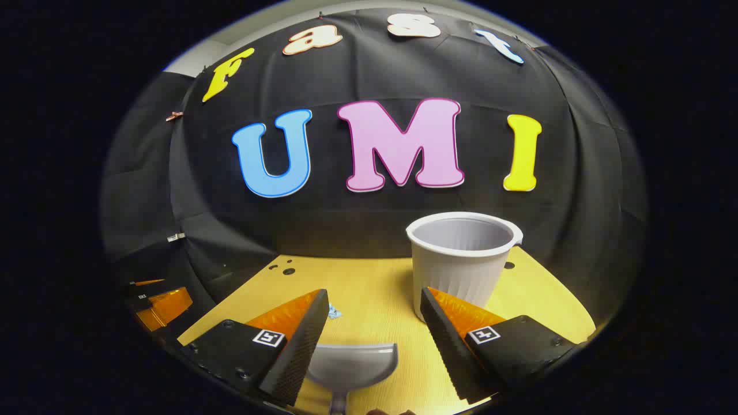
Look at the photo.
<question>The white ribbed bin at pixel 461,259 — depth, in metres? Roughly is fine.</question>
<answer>Looks like 0.22 m.</answer>
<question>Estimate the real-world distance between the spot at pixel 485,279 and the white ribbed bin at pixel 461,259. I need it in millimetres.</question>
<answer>I'd say 69 mm.</answer>
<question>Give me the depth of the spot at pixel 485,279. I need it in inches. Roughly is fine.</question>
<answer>Around 9 in.</answer>
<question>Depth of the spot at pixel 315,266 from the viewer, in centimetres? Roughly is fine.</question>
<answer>Around 69 cm.</answer>
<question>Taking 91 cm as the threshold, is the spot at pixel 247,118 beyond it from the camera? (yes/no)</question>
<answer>no</answer>
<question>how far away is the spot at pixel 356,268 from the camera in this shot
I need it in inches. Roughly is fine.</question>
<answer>It's roughly 25 in from the lens.</answer>
